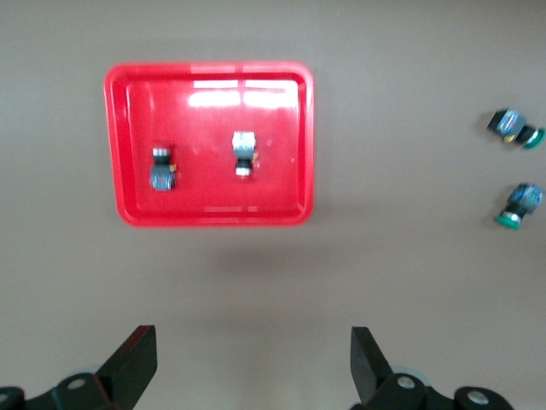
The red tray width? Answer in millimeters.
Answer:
329 mm.
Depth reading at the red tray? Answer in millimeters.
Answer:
551 mm.
